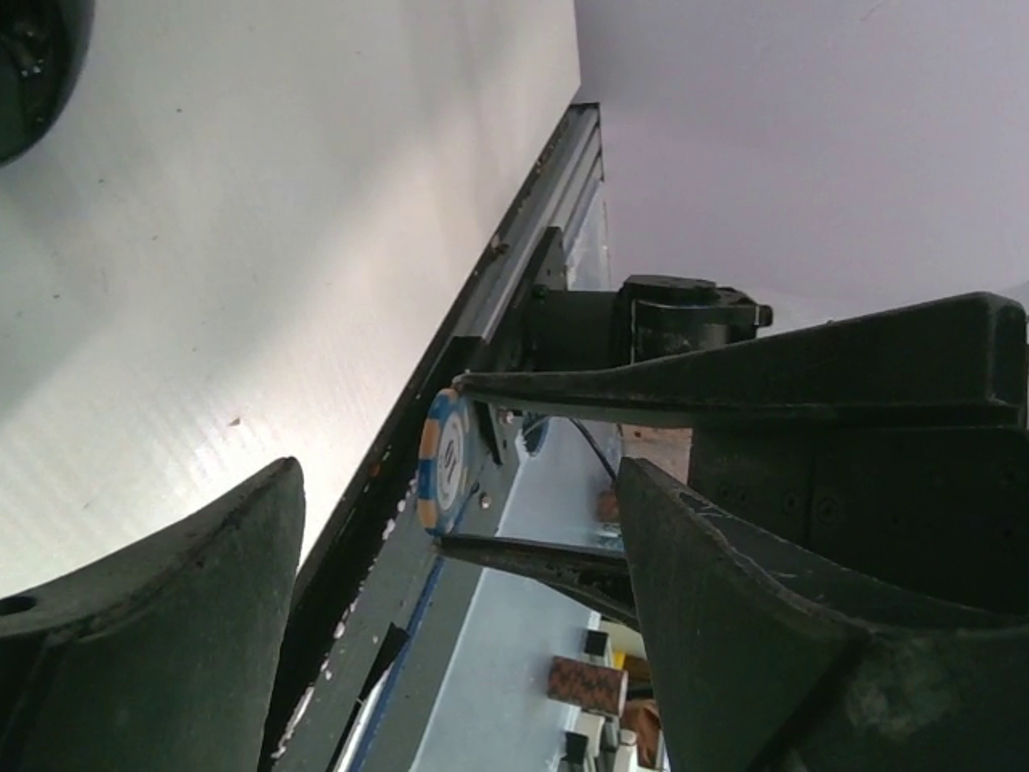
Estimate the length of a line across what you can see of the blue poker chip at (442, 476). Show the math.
True size ~ 3.7 cm
Edge pixels: (438, 533), (450, 389)
Apparent size = sqrt((450 - 438)**2 + (533 - 389)**2) = 144 px
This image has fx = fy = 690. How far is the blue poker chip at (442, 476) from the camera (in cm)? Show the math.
Depth = focal length * true size / apparent size = 690 * 3.7 / 144 = 17.7 cm
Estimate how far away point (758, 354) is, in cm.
15.4
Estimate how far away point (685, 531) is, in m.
0.103
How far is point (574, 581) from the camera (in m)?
0.166
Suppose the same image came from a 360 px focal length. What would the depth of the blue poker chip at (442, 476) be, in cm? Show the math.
Depth = focal length * true size / apparent size = 360 * 3.7 / 144 = 9.2 cm
